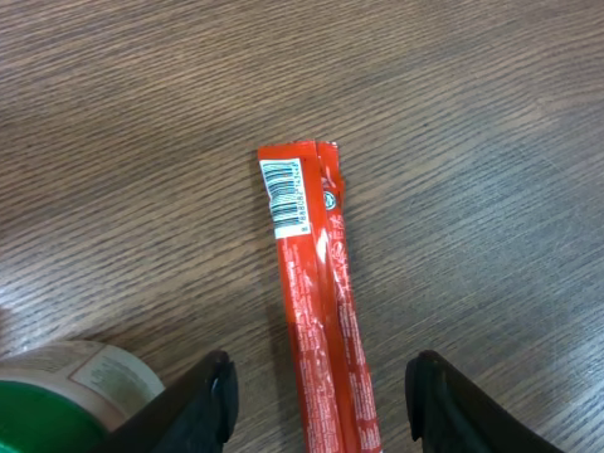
- depth from camera for the surface at (269,276)
A: 1 inch B: 2 inches C: 3 inches D: 6 inches
- D
- Quick one: the surface at (498,111) or the surface at (111,302), which is farther out from the camera?
A: the surface at (111,302) B: the surface at (498,111)
- B
- Using depth, how far is the surface at (150,167) from the surface at (498,111)?
A: 6 inches B: 12 inches
- A
- i need the depth for the surface at (249,214)
A: 2 inches B: 3 inches C: 7 inches D: 4 inches
- C
- Based on this photo, what's the distance between the surface at (576,251) and the surface at (111,302)?
A: 5 inches B: 8 inches C: 13 inches D: 3 inches
- B
- Let me know whether the surface at (150,167) is farther from the camera than 8 inches.
A: Yes B: No
- B
